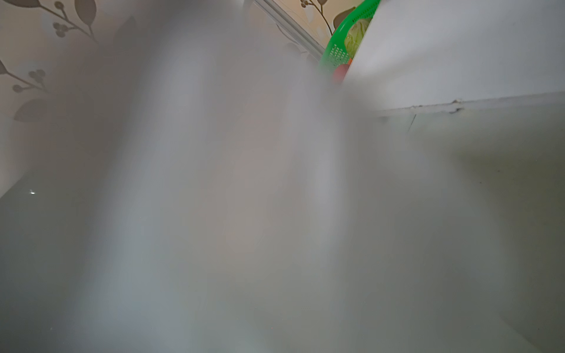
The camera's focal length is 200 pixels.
**Question:** Does the camera see the spot at pixel column 283, row 41 at a greater distance than the spot at pixel column 471, row 317?
**Answer:** Yes.

**Question:** Seen from the camera, which is farther off, the spot at pixel column 472, row 263 or the spot at pixel column 300, row 57?
**Answer:** The spot at pixel column 300, row 57.

**Question:** Report the point-to-point distance between the spot at pixel column 430, row 20 and the spot at pixel column 300, row 57. (Unit: inches)
**Answer:** Approximately 25.5 in.

**Question:** Estimate the extra distance from the camera to the spot at pixel column 471, row 37 compared with the spot at pixel column 342, row 341. (Unit: inches)
**Answer:** Approximately 3.6 in.

**Question:** Determine whether the spot at pixel column 430, row 20 is located at a distance greater than 6 in from the camera.
**Answer:** Yes.

